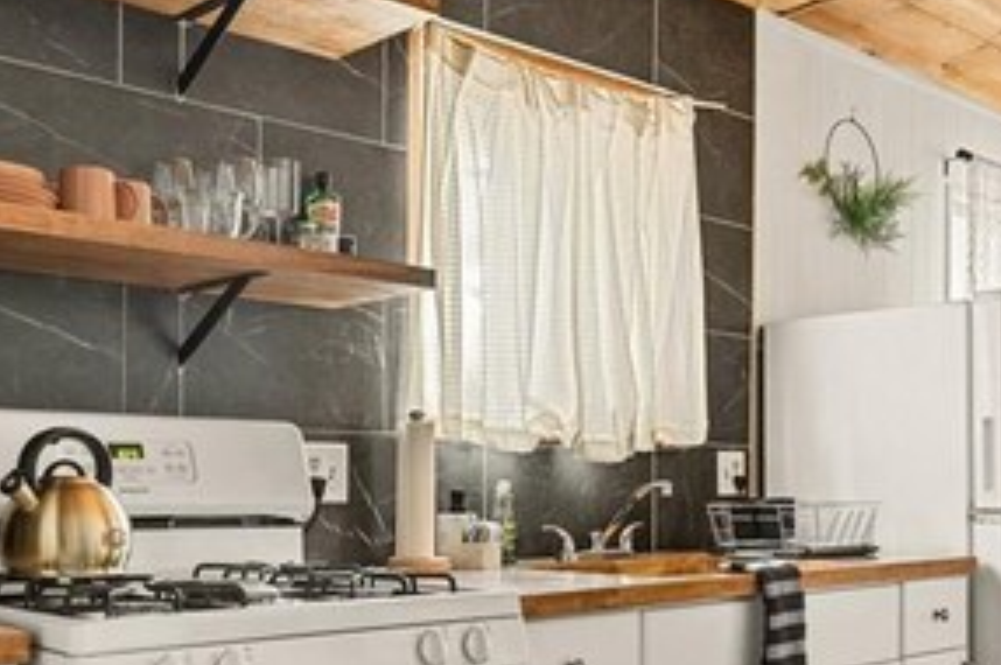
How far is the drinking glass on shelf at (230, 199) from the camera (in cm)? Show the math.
Edge pixels: (229, 160), (229, 236)
Real size ≈ 13.8 cm
Size in the image = 236 − 160 = 76 px
Focal length ≈ 1320 px
Depth = focal length × real size ÷ size in the image = 1320 × 13.8 ÷ 76 = 239.7 cm
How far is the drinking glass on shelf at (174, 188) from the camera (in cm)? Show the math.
Edge pixels: (171, 157), (184, 229)
Real size ≈ 13.5 cm
Size in the image = √((184 − 171)² + (229 − 157)²) = 73 px
Depth = focal length × real size ÷ size in the image = 1320 × 13.5 ÷ 73 = 244.1 cm
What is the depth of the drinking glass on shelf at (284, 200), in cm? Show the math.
Edge pixels: (285, 157), (282, 242)
Real size ≈ 16.5 cm
Size in the image = √((285 − 282)² + (242 − 157)²) = 85 px
Depth = focal length × real size ÷ size in the image = 1320 × 16.5 ÷ 85 = 256.2 cm
